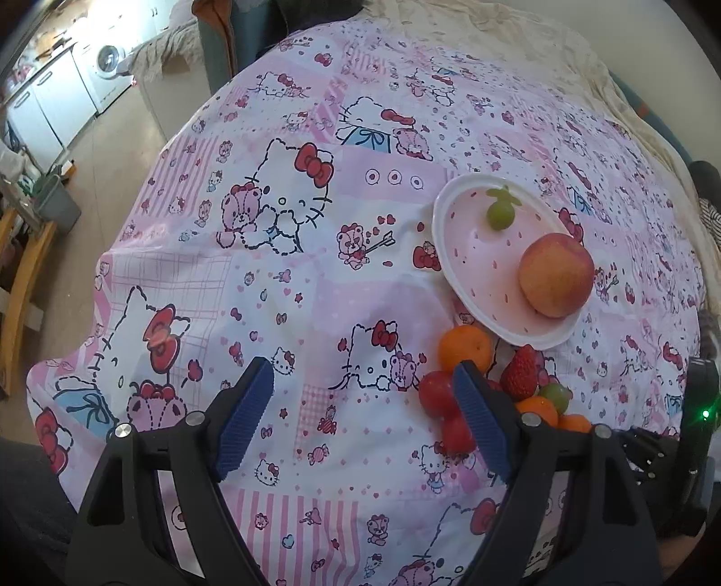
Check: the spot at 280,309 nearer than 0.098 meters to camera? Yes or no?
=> No.
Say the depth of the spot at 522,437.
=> ~0.064 meters.
